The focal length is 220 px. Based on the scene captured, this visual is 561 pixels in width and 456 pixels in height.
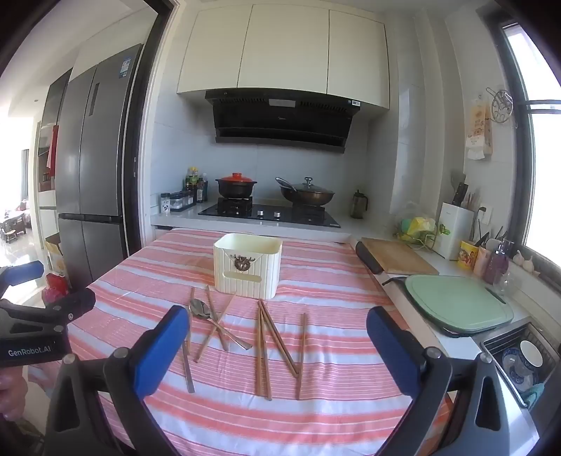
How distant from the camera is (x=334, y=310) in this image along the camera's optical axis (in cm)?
49.6

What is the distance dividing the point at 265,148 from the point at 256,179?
0.759ft

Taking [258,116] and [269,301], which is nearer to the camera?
[269,301]

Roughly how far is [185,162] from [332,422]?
153.5 centimetres

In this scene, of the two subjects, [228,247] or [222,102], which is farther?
[222,102]

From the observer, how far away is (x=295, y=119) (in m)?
1.180

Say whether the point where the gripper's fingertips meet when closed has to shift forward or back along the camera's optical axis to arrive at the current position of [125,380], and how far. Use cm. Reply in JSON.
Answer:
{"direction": "back", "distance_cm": 7.8}

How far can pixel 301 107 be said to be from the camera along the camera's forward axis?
1.118 metres

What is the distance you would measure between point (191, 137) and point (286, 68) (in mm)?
807

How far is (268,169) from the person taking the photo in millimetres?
1452

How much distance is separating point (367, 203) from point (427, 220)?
55.7 cm

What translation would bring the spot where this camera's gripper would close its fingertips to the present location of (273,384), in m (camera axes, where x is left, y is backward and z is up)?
(0.006, -0.159, -0.189)

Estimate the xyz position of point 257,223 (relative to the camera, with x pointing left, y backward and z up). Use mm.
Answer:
(91, -1010, 91)

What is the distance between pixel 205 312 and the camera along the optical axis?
43.4 centimetres

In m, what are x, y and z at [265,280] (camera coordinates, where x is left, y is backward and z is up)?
(0.027, -0.505, -0.089)

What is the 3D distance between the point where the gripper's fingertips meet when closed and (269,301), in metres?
0.405

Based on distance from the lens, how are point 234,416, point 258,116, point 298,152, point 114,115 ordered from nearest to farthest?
1. point 234,416
2. point 114,115
3. point 258,116
4. point 298,152

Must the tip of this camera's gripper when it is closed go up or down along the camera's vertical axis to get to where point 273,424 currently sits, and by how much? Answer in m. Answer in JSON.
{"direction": "down", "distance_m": 0.209}

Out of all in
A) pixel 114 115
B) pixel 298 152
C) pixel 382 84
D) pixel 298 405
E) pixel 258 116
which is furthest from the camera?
pixel 298 152

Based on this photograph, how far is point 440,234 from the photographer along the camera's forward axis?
80.1cm

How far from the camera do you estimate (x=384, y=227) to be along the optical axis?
41.59 inches

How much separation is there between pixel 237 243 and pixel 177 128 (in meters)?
0.993

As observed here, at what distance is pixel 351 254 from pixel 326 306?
1.405 feet

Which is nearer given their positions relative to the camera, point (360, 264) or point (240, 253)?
point (240, 253)

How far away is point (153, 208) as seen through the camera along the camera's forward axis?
1002 millimetres

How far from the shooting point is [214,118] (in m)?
1.185

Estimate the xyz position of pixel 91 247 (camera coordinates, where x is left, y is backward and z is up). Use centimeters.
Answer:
(120.3, -101.0, -2.9)
